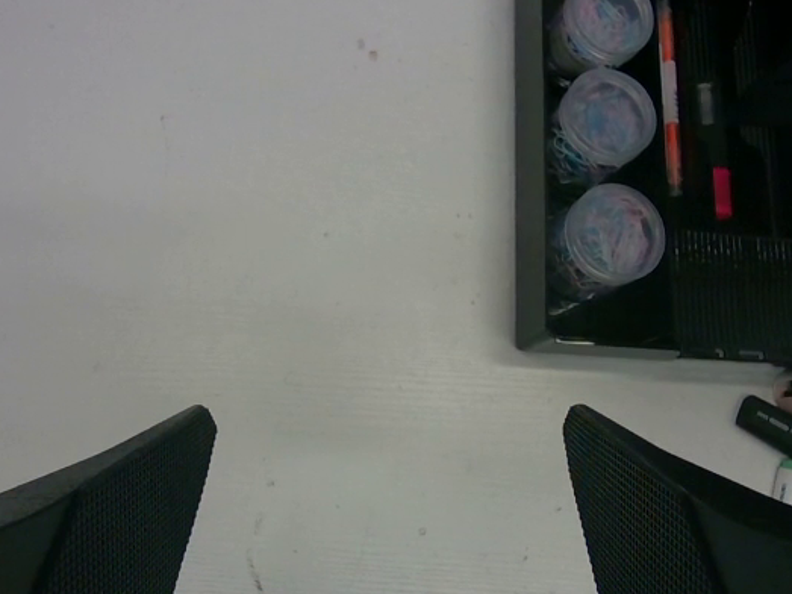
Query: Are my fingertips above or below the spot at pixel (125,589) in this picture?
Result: Above.
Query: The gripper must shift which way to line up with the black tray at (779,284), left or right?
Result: Right.
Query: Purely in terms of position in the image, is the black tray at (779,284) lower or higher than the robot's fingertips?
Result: Higher.
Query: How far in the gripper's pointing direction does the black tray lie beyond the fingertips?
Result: About 216 millimeters.
